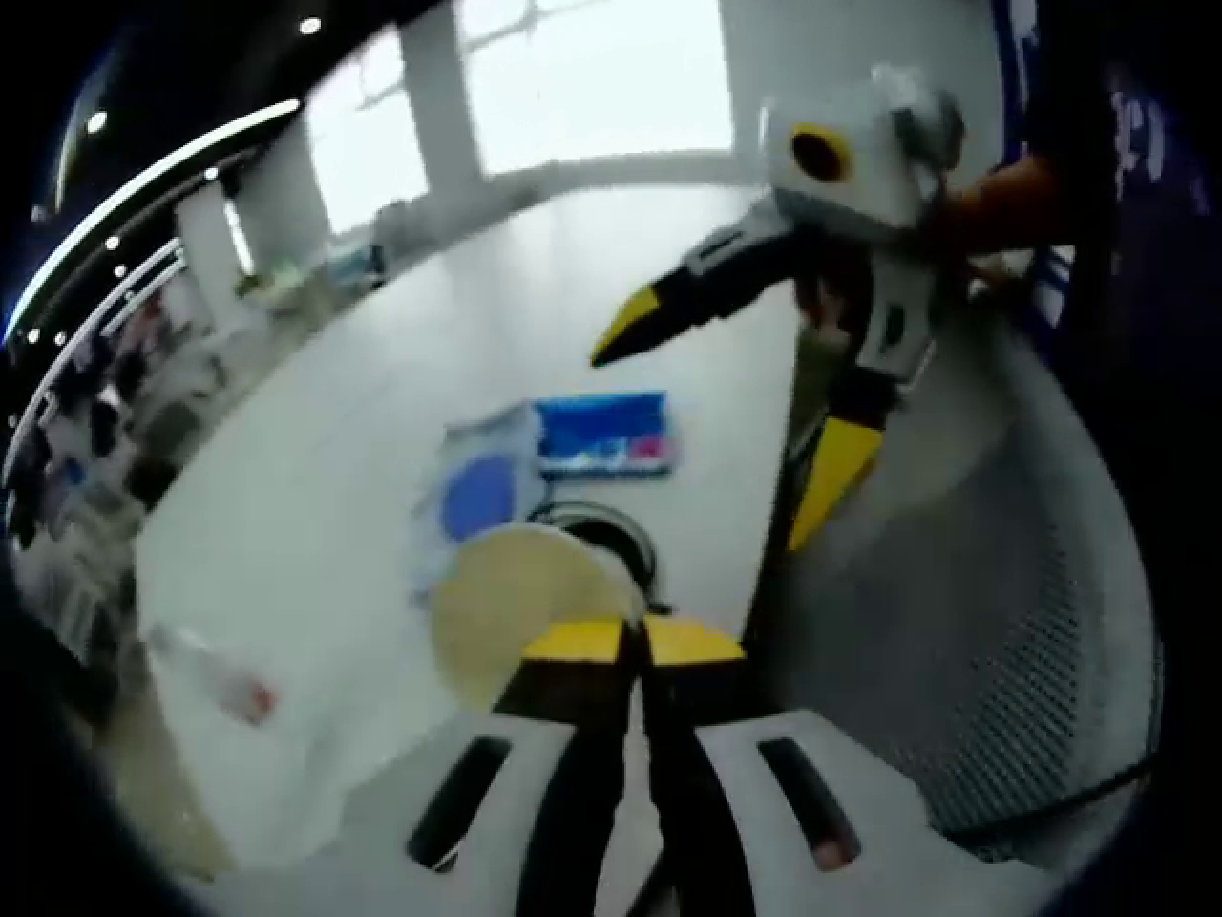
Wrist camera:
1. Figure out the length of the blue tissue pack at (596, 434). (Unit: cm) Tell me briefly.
It comes to about 12.3 centimeters.
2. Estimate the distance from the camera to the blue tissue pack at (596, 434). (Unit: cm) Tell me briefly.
Maybe 38.5 centimeters.
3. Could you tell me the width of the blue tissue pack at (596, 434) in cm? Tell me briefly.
Somewhere near 7.5 centimeters.
